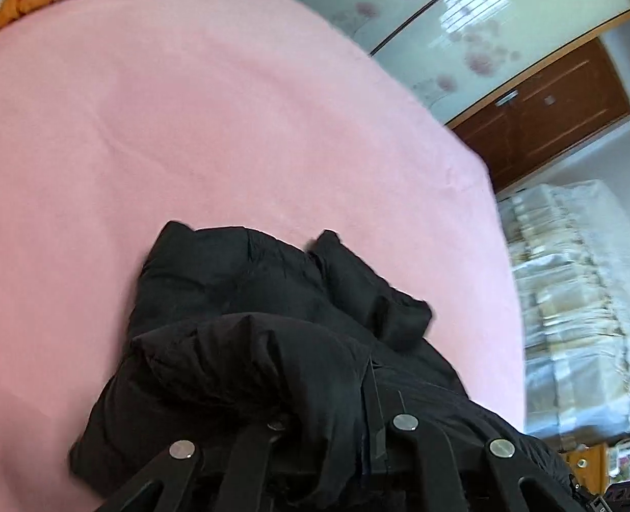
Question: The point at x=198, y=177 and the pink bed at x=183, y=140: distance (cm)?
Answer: About 7.0 cm.

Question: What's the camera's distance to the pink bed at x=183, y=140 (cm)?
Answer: About 39.5 cm.

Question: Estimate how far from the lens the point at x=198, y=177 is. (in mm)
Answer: About 384 mm.

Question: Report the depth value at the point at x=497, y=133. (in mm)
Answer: About 2387 mm.

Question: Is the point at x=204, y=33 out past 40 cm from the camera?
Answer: Yes.

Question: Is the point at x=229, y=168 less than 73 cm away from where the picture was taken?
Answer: Yes.

